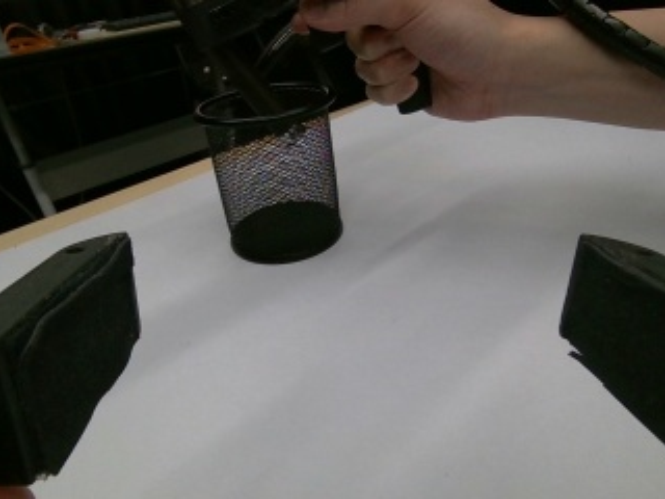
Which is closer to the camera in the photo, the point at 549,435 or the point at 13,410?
the point at 13,410

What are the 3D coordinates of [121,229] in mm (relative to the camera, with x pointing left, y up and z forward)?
(178, 17, 373)

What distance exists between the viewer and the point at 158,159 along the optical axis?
5.408 feet

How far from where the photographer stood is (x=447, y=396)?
0.651 ft

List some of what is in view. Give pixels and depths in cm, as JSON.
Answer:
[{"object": "cup", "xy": [279, 177], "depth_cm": 27.7}]

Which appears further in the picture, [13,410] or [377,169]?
[377,169]

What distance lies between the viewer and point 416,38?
0.25m

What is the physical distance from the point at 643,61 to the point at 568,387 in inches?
6.31

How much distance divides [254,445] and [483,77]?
221 millimetres

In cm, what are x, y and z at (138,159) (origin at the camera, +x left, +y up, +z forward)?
(70.2, 32.6, 160.4)

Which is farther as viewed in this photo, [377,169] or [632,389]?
[377,169]

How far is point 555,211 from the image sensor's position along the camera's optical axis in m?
0.33

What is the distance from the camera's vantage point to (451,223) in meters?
0.33

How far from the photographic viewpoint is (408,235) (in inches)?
12.61

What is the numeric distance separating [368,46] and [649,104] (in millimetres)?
152

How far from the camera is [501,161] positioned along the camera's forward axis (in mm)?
424

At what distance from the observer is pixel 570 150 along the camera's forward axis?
16.98 inches

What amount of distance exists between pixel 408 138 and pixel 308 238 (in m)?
0.25
